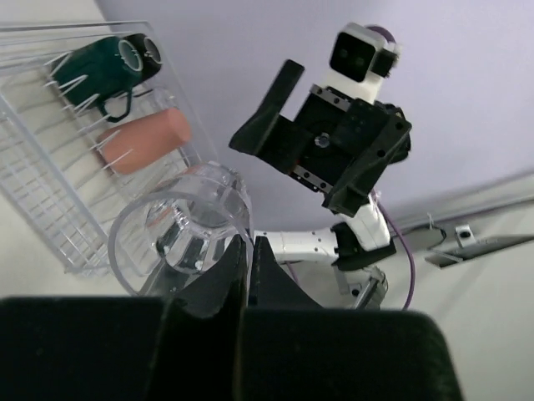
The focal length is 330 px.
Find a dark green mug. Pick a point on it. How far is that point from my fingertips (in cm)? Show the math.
Where the fingertips would meet: at (252, 241), depth ≈ 14.9 cm
Dark green mug: at (104, 67), depth ≈ 47.1 cm
Forward = object depth − fingertip depth = 47.1 − 14.9 = 32.2 cm
Right of the fingertips ≈ -22.8 cm
Down from the fingertips ≈ -21.4 cm
Total distance = √(forward² + right² + down²) = √(32.2² + (-22.8)² + (-21.4)²) = 44.9 cm
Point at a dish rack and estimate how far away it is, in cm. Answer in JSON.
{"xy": [63, 213], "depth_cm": 46.4}
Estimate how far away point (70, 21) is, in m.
0.583
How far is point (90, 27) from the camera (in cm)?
62.9
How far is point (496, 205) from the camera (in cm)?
84.3
